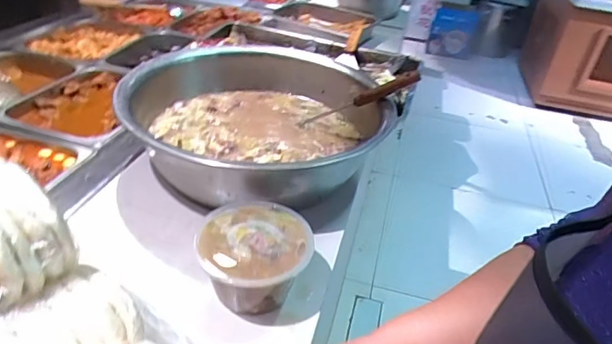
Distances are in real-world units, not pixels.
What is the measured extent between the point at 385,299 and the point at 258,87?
1028mm

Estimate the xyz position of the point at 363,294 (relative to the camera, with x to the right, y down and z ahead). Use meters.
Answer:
(0.212, 0.450, 1.672)

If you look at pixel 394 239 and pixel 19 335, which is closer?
pixel 19 335

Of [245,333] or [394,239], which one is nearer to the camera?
[245,333]

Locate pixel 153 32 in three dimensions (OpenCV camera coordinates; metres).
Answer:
(-0.446, -0.409, 1.344)

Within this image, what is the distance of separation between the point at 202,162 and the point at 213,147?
182mm

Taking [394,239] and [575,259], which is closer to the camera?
[575,259]

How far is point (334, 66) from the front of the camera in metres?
0.936

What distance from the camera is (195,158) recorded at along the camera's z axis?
601 millimetres

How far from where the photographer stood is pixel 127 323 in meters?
0.443

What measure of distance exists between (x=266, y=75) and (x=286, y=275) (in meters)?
0.547

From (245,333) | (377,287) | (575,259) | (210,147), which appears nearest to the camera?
(575,259)

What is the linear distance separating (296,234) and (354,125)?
0.378m

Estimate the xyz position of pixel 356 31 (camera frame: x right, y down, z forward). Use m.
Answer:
(0.146, -0.409, 1.324)

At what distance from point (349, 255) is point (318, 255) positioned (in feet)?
3.825

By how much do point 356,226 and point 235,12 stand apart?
97.0cm

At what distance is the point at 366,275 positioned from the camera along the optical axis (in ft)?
5.716

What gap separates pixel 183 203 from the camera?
0.733 meters

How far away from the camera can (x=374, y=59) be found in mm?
1288

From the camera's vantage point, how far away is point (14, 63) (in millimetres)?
1131

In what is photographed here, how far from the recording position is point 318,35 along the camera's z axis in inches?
50.50

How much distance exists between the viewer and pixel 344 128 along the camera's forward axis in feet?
2.916

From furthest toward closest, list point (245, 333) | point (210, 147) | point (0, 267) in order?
point (210, 147), point (245, 333), point (0, 267)
